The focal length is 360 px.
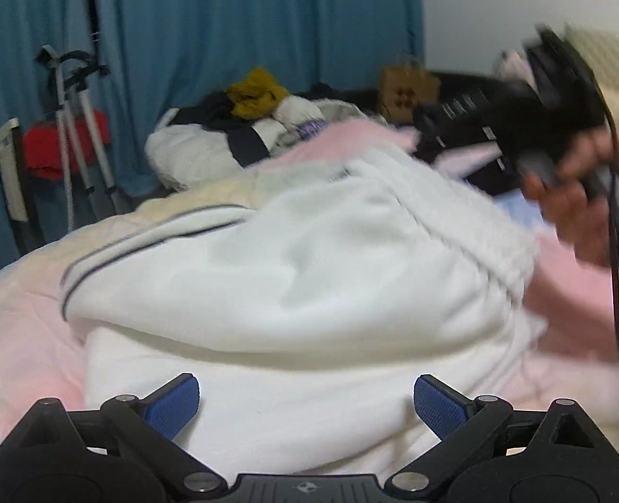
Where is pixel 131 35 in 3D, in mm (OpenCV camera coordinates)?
(-747, -951, 1190)

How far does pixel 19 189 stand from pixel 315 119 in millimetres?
1052

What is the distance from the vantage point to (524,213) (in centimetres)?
44.9

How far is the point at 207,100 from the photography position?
53.73 inches

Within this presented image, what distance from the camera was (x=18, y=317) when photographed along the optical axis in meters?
0.324

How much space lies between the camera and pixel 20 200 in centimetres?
88.9

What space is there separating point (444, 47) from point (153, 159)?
5.791 feet

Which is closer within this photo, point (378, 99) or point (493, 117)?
point (493, 117)

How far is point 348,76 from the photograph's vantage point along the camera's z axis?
1.810 meters

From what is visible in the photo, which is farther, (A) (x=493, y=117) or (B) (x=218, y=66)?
(B) (x=218, y=66)

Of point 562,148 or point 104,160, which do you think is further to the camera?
point 104,160

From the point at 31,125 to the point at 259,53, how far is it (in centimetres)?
110.0

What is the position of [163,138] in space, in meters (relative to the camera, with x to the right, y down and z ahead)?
(-0.550, -0.441, 1.241)

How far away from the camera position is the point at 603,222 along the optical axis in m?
0.194

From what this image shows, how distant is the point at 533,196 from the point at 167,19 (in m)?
1.622

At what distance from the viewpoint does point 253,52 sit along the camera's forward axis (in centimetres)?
152.7

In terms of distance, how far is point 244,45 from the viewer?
4.872 feet
